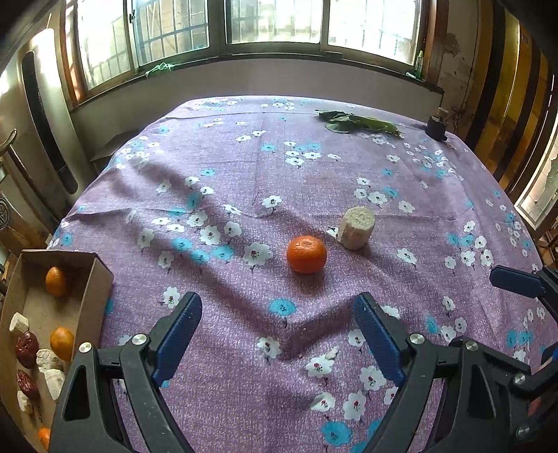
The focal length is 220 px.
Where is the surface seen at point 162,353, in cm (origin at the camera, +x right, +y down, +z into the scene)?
(-4.4, 4.4, 6.3)

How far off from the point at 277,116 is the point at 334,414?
0.511m

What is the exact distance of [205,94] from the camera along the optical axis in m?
1.029

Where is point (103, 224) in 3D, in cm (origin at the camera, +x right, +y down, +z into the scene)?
(-24.5, -1.4, 22.5)

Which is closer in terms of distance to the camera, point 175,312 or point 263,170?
point 175,312

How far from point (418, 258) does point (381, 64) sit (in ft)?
4.296

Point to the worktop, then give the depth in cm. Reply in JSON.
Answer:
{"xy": [244, 167], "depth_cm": 29.8}

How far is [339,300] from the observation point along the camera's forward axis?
0.536 feet

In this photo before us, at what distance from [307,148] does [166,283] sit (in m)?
0.291

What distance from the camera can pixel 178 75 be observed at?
35.97 inches

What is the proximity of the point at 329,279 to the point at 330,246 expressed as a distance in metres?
0.035

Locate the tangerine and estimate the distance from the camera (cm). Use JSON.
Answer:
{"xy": [306, 253], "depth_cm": 17.6}

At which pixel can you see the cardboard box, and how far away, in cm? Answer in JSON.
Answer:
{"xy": [99, 279], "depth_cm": 14.9}

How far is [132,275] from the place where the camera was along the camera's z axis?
7.30 inches

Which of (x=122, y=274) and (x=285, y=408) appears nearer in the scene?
(x=285, y=408)

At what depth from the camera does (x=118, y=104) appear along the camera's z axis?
0.990m

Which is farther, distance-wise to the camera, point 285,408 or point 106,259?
point 106,259

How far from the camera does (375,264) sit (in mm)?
198

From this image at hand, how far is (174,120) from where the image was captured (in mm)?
438

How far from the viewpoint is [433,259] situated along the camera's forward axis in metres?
0.200
